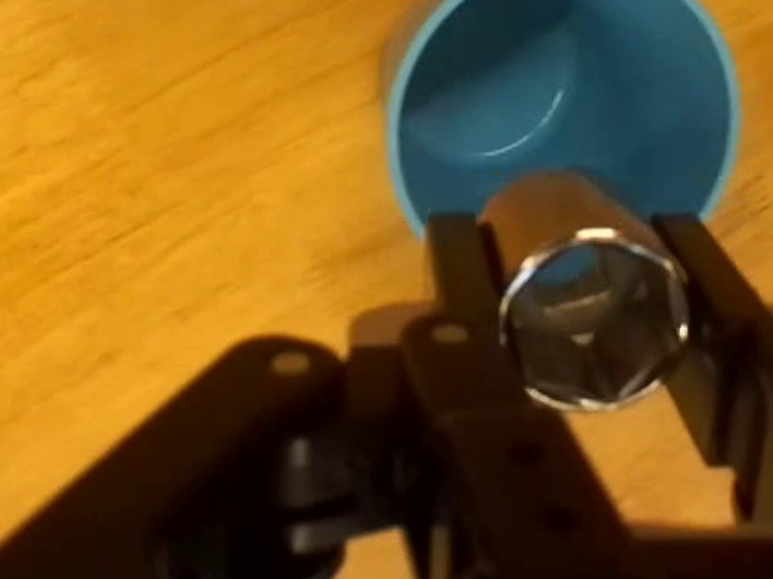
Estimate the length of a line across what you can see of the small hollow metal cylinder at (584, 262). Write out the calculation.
Physical span ≈ 3.7 cm
Edges: (569, 171), (609, 408)
Apparent span = √((609 − 569)² + (408 − 171)²) = 240 px
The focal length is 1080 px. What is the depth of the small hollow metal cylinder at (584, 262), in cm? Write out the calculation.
Depth = focal length × physical span ÷ apparent span = 1080 × 3.7 ÷ 240 = 16.6 cm
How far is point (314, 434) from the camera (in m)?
0.112
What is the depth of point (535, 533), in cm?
8.6
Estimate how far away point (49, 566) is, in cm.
8.8
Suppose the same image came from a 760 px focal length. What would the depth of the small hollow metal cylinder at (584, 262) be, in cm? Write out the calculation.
Depth = focal length × physical span ÷ apparent span = 760 × 3.7 ÷ 240 = 11.7 cm
